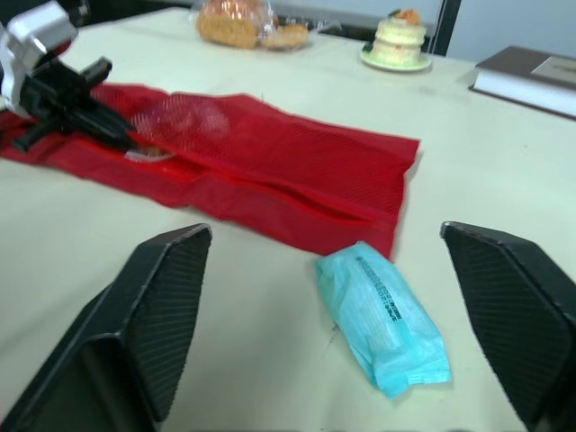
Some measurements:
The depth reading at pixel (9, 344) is 8 inches.
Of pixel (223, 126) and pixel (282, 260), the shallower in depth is pixel (282, 260).
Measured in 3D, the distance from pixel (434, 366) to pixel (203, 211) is 8 inches.
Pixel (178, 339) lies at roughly 3 inches from the camera.
